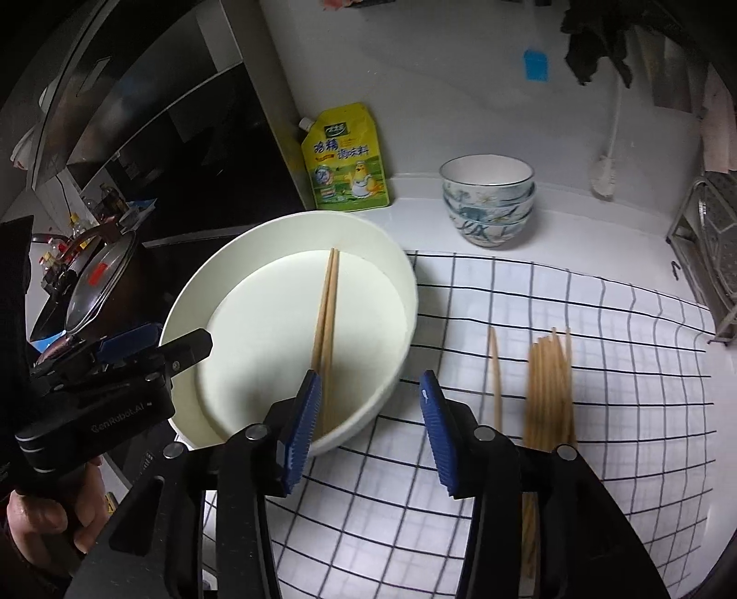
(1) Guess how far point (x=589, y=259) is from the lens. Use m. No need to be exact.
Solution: Measured from the camera, point (x=589, y=259) is 0.30 meters away.
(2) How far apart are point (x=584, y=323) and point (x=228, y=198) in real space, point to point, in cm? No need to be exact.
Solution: Measured point to point, point (x=584, y=323) and point (x=228, y=198) are 58 centimeters apart.
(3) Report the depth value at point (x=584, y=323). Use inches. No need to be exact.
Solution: Measured from the camera, point (x=584, y=323) is 10 inches away.
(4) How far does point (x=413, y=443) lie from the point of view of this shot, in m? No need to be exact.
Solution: The range from the camera to point (x=413, y=443) is 0.23 meters.
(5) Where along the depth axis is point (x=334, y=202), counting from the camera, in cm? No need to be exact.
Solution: Seen from the camera, point (x=334, y=202) lies at a depth of 44 centimeters.
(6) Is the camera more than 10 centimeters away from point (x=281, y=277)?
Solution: yes
